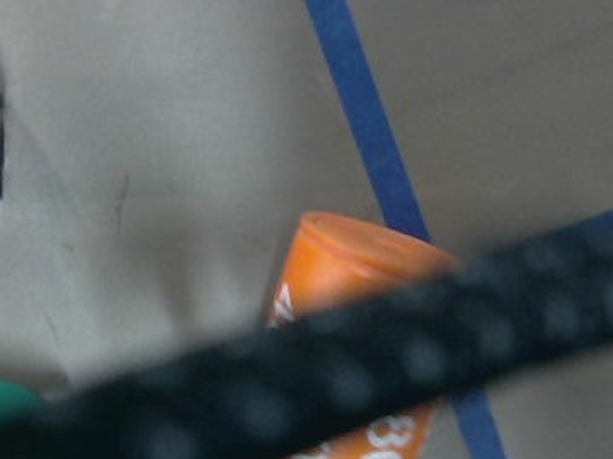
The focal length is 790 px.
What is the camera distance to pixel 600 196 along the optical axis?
213 millimetres

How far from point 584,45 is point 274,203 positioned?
9.1 cm

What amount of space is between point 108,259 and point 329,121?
7.1 centimetres

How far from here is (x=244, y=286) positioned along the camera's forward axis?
0.217 meters

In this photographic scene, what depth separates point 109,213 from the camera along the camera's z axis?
21.3 centimetres

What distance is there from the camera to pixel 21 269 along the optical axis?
0.708 ft

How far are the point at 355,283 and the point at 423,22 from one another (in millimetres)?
74

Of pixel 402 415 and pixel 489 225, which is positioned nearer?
pixel 402 415

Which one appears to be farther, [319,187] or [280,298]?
[319,187]

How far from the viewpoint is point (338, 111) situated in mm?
209

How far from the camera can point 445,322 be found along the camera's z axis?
189mm

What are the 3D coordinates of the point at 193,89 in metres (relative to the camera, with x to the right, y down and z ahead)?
(-0.030, -0.037, 0.208)

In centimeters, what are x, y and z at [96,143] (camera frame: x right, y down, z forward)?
(-5.6, -2.3, 21.0)

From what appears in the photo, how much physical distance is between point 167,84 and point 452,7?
3.02 inches

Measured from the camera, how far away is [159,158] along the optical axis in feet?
0.693

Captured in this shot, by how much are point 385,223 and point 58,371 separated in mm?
100

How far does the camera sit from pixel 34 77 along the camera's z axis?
0.681 ft

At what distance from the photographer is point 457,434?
0.740 ft

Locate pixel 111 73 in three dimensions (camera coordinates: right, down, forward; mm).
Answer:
(-51, -41, 207)

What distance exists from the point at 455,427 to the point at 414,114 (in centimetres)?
9.0
